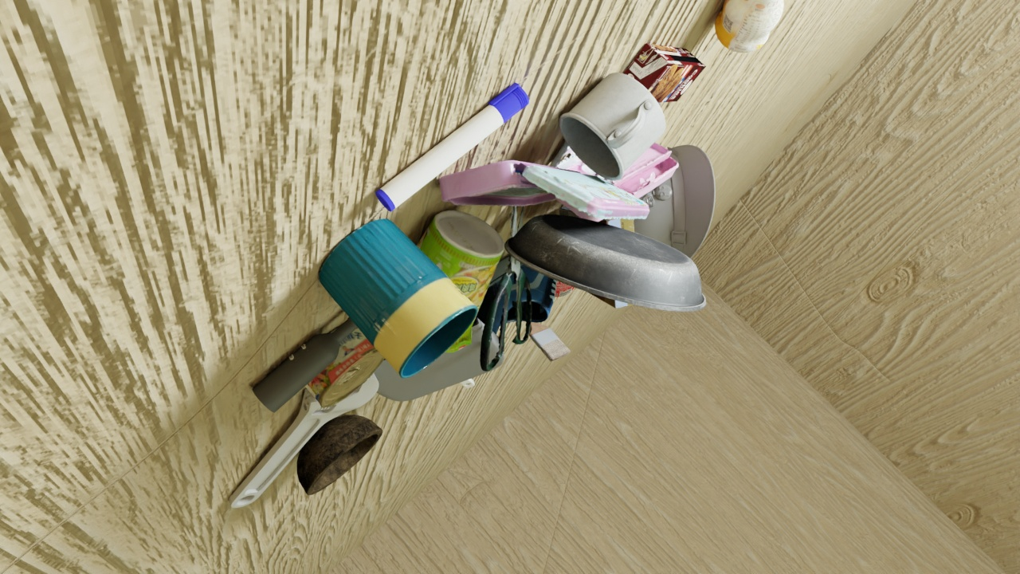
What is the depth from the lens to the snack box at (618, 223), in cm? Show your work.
Opposite edges: (615, 220), (615, 308)
True size across the view: about 11.0 cm
Size in pixels = 308 - 220 = 88 px
Focal length: about 730 px
Depth = focal length * true size / size in pixels = 730 * 11.0 / 88 = 91.2 cm
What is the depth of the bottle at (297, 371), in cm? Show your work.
Opposite edges: (261, 402), (350, 321)
True size across the view: about 11.2 cm
Size in pixels = sqrt((350 - 261)^2 + (402 - 321)^2) = 120 px
Depth = focal length * true size / size in pixels = 730 * 11.2 / 120 = 68.1 cm
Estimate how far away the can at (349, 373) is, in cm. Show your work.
Opposite edges: (315, 397), (370, 343)
True size across the view: about 7.8 cm
Size in pixels = sqrt((370 - 315)^2 + (397 - 343)^2) = 77 px
Depth = focal length * true size / size in pixels = 730 * 7.8 / 77 = 73.9 cm
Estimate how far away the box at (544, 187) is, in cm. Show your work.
Opposite edges: (439, 180), (647, 206)
True size across the view: about 19.4 cm
Size in pixels = sqrt((647 - 439)^2 + (206 - 180)^2) = 210 px
Depth = focal length * true size / size in pixels = 730 * 19.4 / 210 = 67.4 cm
